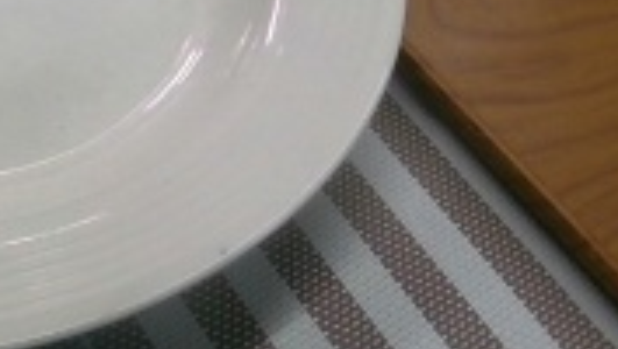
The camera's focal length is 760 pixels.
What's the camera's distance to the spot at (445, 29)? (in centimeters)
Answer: 22.1 centimeters
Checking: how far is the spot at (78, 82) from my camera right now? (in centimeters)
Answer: 18.7 centimeters
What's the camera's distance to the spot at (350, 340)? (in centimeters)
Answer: 17.3 centimeters
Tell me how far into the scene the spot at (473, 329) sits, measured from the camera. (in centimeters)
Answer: 18.0 centimeters
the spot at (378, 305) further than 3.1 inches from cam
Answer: yes
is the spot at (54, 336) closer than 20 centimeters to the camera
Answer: yes
